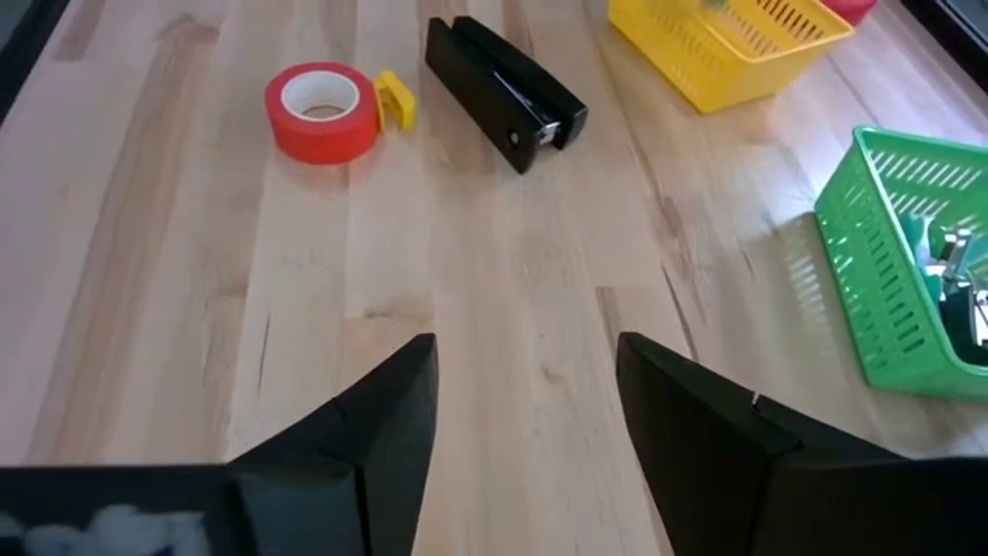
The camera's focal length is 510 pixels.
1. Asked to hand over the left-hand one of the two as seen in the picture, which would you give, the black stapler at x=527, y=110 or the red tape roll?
the red tape roll
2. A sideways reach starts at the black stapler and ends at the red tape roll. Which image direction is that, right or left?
left
